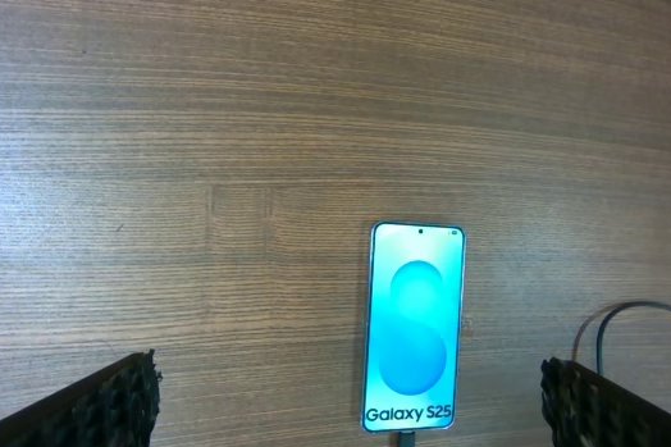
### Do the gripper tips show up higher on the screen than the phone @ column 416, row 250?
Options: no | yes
no

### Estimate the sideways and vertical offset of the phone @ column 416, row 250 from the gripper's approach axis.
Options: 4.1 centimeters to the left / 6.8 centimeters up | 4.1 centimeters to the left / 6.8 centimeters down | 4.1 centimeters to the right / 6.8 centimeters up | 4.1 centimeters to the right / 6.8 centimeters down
4.1 centimeters to the right / 6.8 centimeters down

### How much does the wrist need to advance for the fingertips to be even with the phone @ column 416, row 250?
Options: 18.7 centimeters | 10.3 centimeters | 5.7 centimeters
18.7 centimeters

